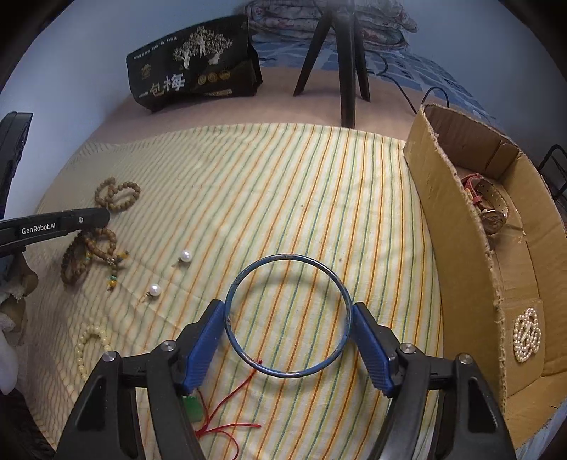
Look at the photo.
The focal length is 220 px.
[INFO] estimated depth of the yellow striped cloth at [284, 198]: 16 cm
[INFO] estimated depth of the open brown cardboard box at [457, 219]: 9 cm
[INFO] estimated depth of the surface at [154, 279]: 13 cm
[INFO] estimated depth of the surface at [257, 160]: 19 cm
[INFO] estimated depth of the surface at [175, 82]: 23 cm
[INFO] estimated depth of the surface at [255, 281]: 13 cm
